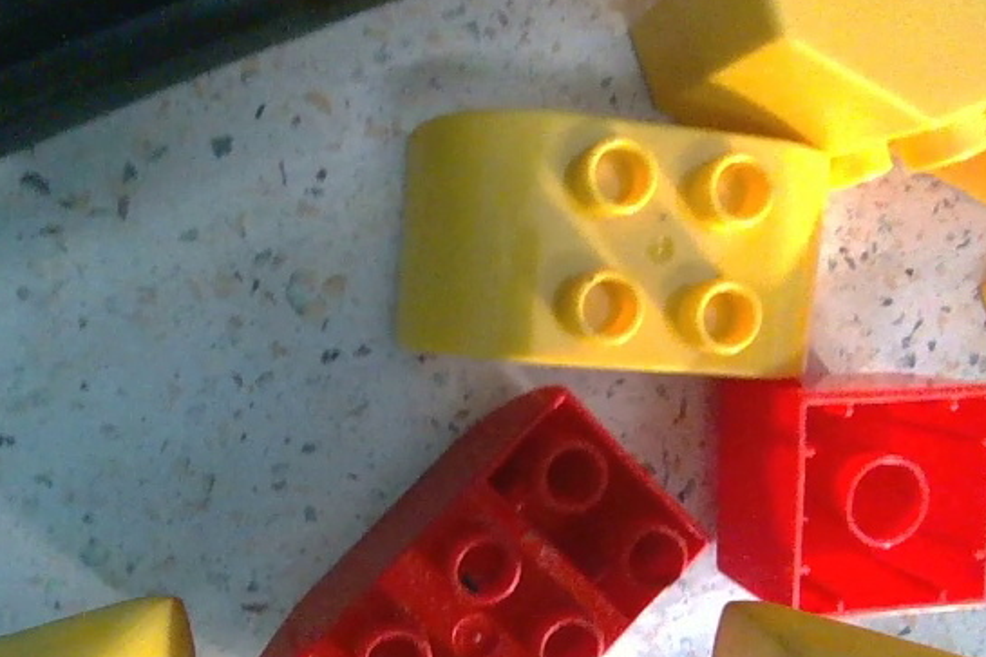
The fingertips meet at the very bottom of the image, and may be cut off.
> Measure how far the red brick @ <469, 616> is from the gripper's fingertips. (Unit: centimetres) Return JSON.
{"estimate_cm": 0.4}
